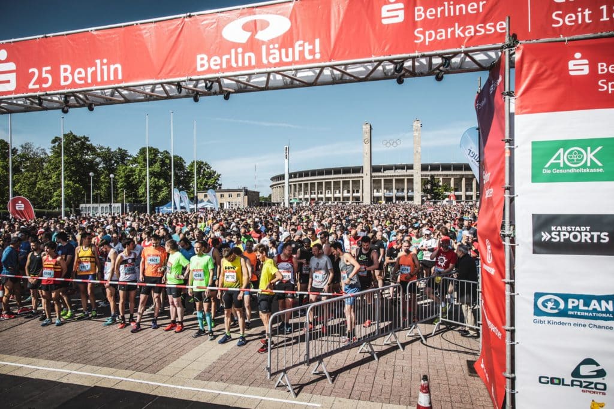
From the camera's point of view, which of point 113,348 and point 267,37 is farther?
point 113,348

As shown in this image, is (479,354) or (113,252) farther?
(113,252)

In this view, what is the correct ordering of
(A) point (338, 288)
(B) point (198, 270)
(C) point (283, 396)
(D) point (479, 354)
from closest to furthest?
(C) point (283, 396) → (D) point (479, 354) → (B) point (198, 270) → (A) point (338, 288)

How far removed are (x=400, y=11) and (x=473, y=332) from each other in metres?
6.32

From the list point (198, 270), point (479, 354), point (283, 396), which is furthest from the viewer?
point (198, 270)

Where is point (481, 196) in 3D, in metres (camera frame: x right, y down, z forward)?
(2.31, -0.10, 4.86)

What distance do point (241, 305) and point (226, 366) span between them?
4.16 feet

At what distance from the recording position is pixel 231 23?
232 inches

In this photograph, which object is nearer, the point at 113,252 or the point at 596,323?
the point at 596,323

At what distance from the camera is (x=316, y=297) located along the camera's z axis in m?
7.97

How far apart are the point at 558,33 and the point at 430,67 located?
161 cm

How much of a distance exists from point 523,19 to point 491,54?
68 cm

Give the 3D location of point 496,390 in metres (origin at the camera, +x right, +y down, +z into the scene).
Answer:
(2.11, 2.08, 4.09)

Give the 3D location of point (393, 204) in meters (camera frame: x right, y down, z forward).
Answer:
(15.37, 0.00, 65.12)

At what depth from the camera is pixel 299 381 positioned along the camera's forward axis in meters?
5.61

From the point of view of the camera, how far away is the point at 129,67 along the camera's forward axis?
21.0ft

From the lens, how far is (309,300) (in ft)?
28.2

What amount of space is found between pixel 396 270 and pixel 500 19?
6.14 meters

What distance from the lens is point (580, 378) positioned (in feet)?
11.4

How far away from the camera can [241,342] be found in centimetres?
710

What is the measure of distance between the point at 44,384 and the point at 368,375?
16.2ft

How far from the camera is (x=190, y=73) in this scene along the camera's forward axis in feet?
20.1

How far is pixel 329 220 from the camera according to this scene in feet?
65.0
